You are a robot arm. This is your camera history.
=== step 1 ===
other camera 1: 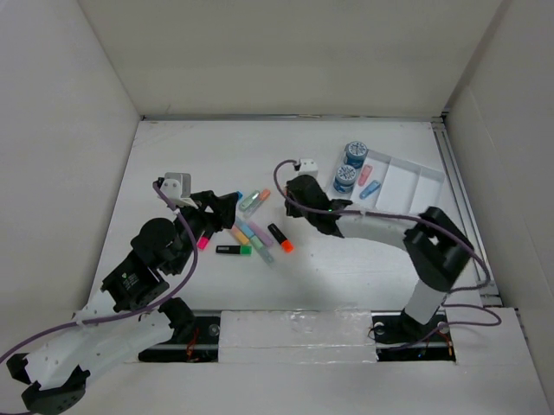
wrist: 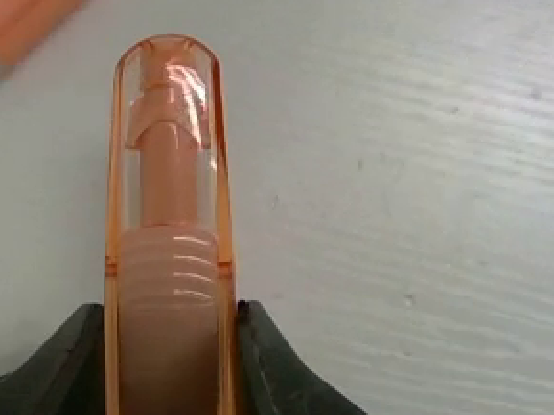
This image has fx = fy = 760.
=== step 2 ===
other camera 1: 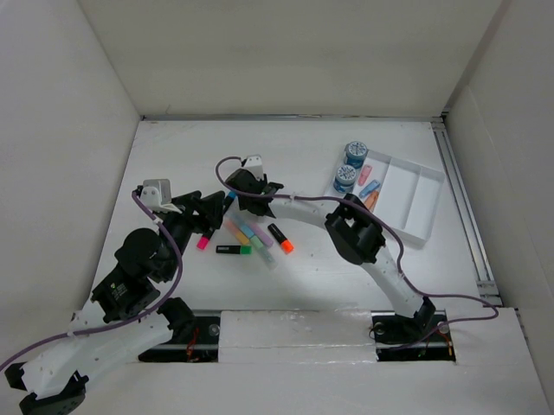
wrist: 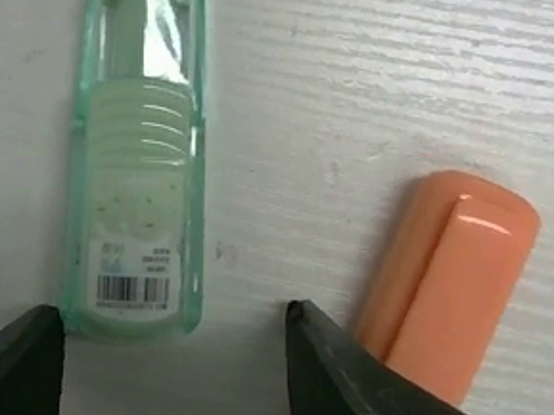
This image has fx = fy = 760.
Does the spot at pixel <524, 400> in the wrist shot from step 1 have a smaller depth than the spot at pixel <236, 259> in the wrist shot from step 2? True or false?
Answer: false
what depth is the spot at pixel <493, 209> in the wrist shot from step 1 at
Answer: 20.9 cm
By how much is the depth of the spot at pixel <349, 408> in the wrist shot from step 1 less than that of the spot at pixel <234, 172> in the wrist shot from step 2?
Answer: 5.5 cm
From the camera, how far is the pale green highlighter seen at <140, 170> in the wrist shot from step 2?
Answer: 14.1 cm
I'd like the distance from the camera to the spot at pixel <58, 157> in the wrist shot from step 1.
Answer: 21.8 cm
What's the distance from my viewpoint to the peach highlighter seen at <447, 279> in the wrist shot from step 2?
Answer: 14.0 cm
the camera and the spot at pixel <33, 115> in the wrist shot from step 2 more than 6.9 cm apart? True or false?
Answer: true
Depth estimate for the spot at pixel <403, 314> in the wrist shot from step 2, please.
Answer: 14.0 cm
